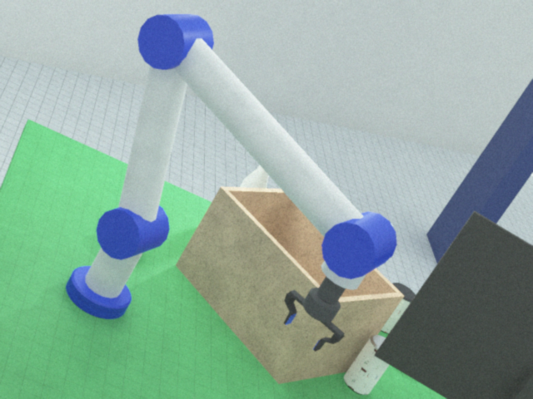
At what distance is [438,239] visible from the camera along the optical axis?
207.65 inches

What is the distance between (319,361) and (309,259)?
0.29 metres

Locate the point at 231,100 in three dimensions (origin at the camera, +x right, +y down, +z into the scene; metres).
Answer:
(-0.062, -0.174, 1.904)

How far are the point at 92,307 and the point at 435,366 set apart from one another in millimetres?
714

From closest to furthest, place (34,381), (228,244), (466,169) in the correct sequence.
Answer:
(34,381), (228,244), (466,169)

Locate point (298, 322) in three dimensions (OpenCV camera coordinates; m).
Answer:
(0.065, 0.248, 2.193)

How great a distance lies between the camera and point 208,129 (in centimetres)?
516.6

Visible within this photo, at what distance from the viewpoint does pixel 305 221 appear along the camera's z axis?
250.0 cm

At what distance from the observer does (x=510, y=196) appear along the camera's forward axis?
16.280 feet

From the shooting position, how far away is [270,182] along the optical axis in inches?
196.77

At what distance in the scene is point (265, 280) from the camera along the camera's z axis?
7.388 feet

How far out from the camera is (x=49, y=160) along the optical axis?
2.54 metres

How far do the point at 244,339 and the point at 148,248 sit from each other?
1.117ft

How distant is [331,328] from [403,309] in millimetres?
748

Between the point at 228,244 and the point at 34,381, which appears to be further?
the point at 228,244

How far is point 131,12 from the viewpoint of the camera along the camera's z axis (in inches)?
193.07

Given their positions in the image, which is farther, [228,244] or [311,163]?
[228,244]

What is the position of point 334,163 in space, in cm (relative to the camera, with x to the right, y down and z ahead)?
(35.2, -18.8, 564.1)

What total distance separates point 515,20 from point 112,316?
486.9cm

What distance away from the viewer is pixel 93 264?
210.5 cm

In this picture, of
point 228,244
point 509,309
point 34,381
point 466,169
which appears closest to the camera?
point 34,381

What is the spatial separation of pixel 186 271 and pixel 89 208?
265 mm

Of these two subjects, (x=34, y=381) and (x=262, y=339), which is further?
(x=262, y=339)
